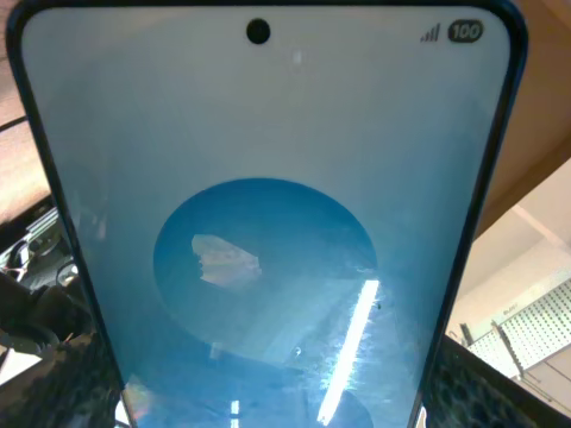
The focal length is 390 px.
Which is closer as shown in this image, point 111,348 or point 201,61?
point 201,61

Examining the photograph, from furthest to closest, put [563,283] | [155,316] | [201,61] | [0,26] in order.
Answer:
[563,283] → [0,26] → [155,316] → [201,61]

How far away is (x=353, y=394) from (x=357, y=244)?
4.2cm

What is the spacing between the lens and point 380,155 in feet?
0.208

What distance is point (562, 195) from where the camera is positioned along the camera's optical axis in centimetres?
204.1

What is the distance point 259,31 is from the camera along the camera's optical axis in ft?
0.180

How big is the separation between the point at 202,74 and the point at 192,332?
0.175ft

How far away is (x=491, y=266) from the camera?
2363 millimetres

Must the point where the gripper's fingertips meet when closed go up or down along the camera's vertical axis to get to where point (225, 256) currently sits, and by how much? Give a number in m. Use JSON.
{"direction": "up", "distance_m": 0.026}

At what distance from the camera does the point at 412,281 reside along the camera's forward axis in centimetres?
7.5

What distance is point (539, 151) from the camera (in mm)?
788

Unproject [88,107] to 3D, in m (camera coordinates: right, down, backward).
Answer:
(-0.031, -0.017, -0.061)

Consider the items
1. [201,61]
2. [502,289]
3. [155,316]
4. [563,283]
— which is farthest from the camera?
[502,289]

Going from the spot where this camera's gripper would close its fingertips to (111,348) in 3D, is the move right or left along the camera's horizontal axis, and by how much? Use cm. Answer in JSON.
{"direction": "left", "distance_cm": 3.7}

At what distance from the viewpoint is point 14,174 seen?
467 mm

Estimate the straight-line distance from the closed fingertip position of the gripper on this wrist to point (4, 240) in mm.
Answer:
586

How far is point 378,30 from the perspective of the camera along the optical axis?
0.054m

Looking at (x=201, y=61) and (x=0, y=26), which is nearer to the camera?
(x=201, y=61)

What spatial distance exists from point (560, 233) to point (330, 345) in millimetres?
2550

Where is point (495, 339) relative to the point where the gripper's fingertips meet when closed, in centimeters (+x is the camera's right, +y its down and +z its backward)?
(128.5, 73.3, -225.7)

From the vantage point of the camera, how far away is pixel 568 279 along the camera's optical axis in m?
2.154

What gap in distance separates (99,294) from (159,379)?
2.7 cm

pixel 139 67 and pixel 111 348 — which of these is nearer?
pixel 139 67

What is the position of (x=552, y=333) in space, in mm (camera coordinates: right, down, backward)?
(1478, 662, -2128)

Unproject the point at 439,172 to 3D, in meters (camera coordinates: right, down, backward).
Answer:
(0.026, -0.007, -0.064)
